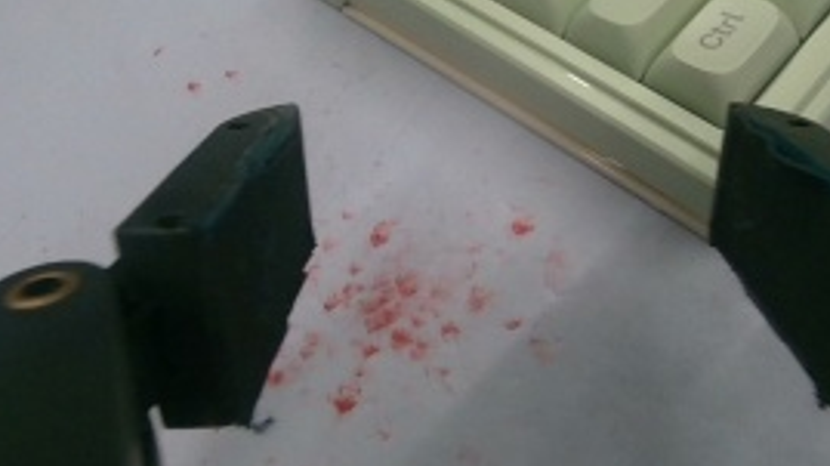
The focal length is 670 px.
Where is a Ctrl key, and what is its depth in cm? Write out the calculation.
Position in the image: (735, 44)
Opposite edges: (682, 104), (770, 4)
Size in pixels = √((770 − 682)² + (104 − 4)²) = 133 px
Actual size ≈ 2.3 cm
Depth = focal length × actual size ÷ size in pixels = 670 × 2.3 ÷ 133 = 11.6 cm
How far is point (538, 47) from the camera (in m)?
0.132
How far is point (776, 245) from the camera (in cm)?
9.2
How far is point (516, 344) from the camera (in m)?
0.130
